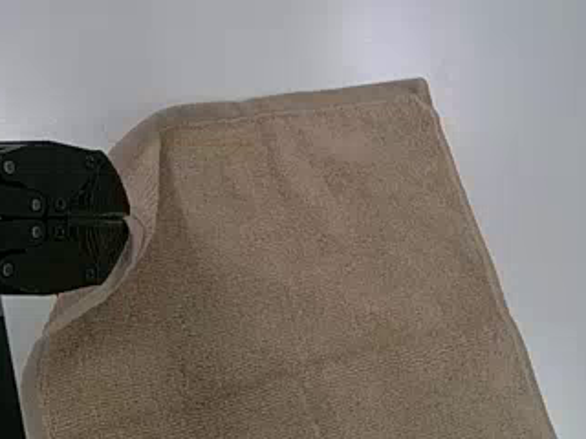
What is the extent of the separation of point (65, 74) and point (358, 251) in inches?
9.53

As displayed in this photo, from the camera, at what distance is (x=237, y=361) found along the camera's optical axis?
0.813ft

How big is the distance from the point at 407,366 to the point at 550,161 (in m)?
0.231

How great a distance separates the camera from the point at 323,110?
12.37 inches

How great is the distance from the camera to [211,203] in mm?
268

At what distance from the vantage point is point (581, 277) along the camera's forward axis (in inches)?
13.72

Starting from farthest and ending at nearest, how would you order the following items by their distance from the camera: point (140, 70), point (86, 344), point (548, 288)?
point (548, 288) > point (140, 70) > point (86, 344)

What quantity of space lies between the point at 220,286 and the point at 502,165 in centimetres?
26.0

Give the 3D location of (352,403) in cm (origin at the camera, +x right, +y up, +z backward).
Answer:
(3.8, -12.1, -26.3)

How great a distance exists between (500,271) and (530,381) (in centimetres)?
8.3

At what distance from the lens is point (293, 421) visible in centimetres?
25.0

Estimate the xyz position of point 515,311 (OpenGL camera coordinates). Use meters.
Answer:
(0.174, -0.073, -0.323)

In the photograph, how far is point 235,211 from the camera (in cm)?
27.2

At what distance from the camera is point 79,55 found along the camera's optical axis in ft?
0.882

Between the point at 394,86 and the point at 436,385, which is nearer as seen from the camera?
the point at 436,385

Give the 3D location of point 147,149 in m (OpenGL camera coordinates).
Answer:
(-0.099, 0.048, -0.263)

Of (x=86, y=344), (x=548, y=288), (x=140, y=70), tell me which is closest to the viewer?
(x=86, y=344)

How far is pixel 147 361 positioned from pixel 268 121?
7.32 inches

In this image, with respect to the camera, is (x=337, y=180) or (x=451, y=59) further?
(x=451, y=59)

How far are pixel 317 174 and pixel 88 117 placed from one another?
0.167 m

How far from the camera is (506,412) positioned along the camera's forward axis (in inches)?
11.60

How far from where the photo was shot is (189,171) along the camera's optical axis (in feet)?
0.888

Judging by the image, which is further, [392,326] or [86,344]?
[392,326]
